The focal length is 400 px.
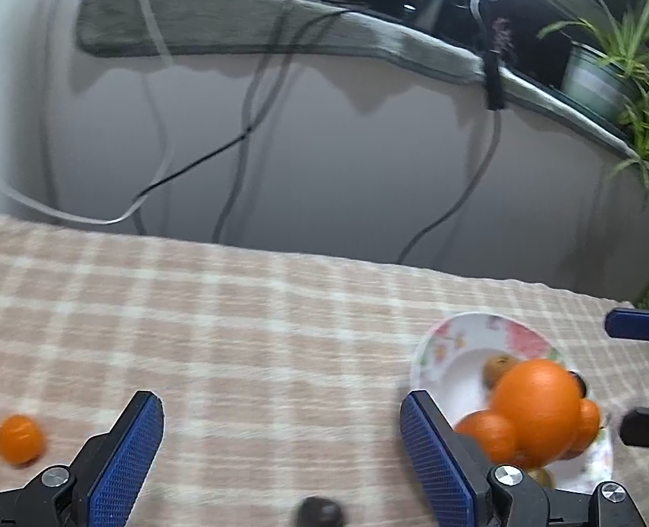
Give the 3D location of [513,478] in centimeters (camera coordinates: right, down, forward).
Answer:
(4.3, 4.6, 7.1)

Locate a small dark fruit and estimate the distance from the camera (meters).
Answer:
(319, 519), 0.153 meters

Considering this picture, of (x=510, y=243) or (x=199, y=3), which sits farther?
(x=510, y=243)

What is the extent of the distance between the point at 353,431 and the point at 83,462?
0.173 m

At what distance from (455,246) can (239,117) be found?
1.156 ft

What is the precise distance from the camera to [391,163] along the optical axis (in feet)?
1.519

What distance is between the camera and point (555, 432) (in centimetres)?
18.2

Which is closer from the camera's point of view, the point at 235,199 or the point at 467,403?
the point at 467,403

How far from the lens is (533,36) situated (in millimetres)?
544

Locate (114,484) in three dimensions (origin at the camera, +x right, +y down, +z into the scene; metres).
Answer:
(-0.046, 0.049, 0.068)

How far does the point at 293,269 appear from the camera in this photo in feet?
1.017

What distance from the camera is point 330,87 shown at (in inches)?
15.46

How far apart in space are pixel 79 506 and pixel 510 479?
91mm

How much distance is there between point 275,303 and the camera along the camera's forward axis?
0.275m

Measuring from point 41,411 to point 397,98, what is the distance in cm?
43.1

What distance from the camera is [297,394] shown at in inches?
8.86

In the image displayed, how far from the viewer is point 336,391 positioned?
23.6 cm

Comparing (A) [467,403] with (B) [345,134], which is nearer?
(A) [467,403]

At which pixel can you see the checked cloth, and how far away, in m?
[226,316], 0.254 m
